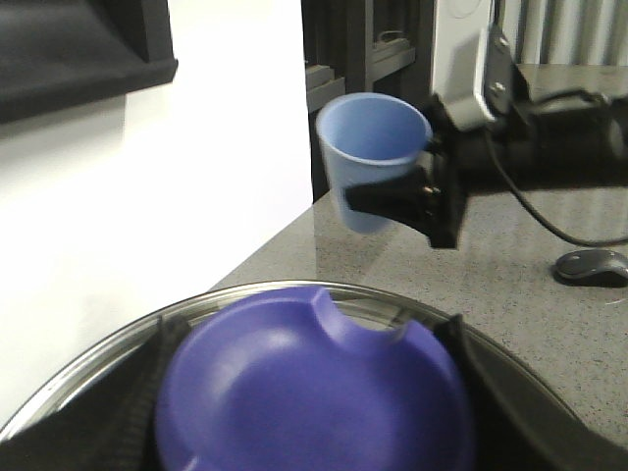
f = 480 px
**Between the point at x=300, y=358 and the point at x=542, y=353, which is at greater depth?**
the point at x=542, y=353

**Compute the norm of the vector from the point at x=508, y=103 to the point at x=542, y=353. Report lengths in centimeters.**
roughly 35 cm

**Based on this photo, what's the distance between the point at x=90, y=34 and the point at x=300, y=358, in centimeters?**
roughly 42 cm

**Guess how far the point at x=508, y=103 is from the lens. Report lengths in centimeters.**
roughly 31 cm

